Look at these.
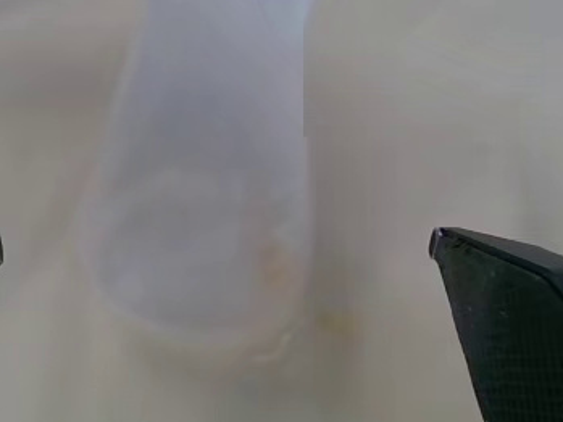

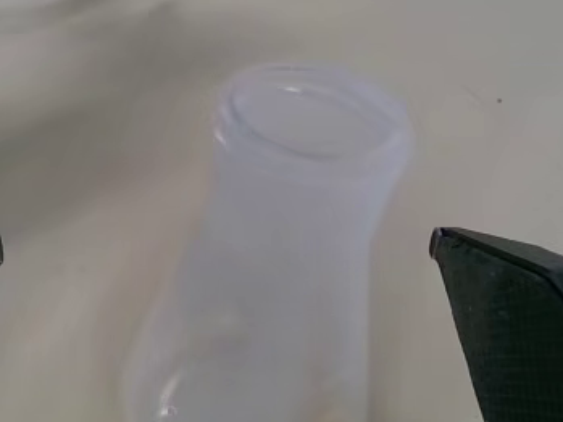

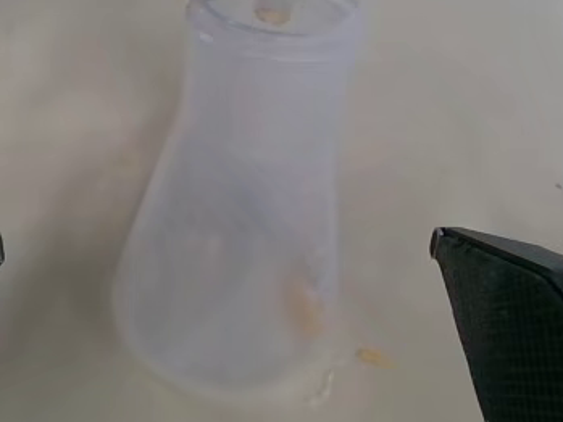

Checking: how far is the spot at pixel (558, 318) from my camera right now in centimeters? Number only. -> 7.5
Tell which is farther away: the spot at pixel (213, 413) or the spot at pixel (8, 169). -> spot at pixel (8, 169)
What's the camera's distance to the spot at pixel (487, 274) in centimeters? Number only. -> 9.1
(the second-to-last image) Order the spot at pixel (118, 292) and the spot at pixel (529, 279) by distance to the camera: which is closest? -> spot at pixel (529, 279)
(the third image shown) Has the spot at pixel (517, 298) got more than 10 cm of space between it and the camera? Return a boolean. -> false
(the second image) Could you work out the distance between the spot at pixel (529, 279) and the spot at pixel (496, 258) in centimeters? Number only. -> 0.9
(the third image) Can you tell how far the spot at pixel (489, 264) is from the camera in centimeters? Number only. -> 9.0
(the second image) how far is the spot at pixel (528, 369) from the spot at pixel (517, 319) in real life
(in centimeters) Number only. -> 0.6
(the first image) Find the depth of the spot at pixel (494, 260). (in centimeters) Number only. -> 8.9
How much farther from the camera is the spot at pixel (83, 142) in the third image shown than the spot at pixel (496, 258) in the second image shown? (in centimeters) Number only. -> 21.3
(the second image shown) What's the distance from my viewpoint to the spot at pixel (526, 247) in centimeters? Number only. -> 9.0
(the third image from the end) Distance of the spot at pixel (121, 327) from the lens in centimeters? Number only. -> 20.3
